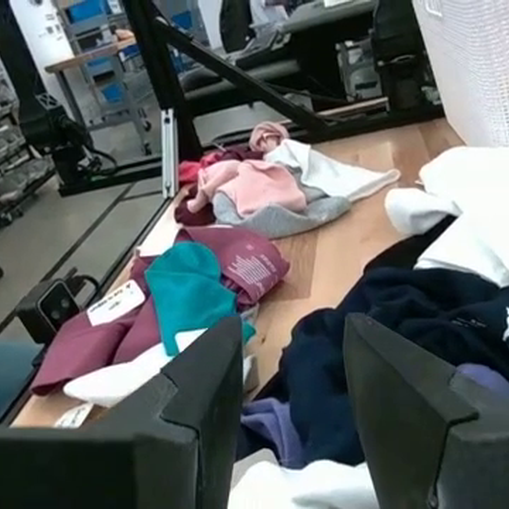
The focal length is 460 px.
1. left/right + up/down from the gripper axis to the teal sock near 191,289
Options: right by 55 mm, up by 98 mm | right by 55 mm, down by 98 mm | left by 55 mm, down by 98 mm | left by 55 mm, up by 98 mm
left by 55 mm, down by 98 mm
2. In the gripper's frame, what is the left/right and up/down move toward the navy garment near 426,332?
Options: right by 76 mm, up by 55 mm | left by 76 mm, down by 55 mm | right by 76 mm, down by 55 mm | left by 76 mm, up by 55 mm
right by 76 mm, down by 55 mm
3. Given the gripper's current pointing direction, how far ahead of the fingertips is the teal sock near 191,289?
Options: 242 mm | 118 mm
242 mm
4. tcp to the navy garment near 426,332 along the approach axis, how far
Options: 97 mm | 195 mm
97 mm
